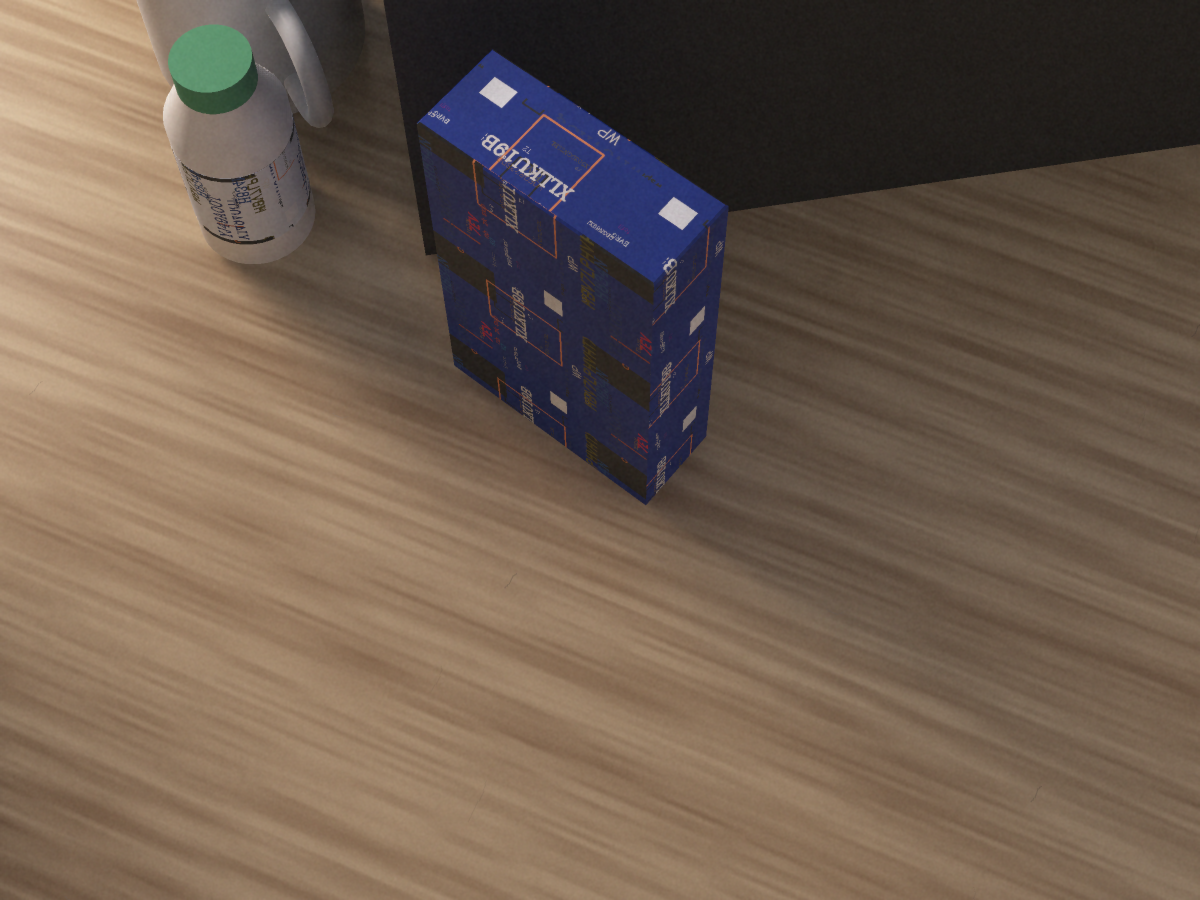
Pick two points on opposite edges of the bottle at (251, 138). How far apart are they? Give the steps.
Physical size ≈ 4.5 cm
Opposite edges: (177, 163), (294, 124)
Size in pixels = √((294 - 177)² + (163 - 124)²) = 123 px
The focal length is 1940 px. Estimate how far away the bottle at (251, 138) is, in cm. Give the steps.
Depth = focal length × physical size / size in pixels = 1940 × 4.5 / 123 = 71.0 cm
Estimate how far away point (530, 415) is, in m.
0.738
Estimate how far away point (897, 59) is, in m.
0.709
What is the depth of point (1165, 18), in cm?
71.4
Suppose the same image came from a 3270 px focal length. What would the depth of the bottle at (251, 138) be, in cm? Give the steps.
Depth = focal length × physical size / size in pixels = 3270 × 4.5 / 123 = 119.6 cm
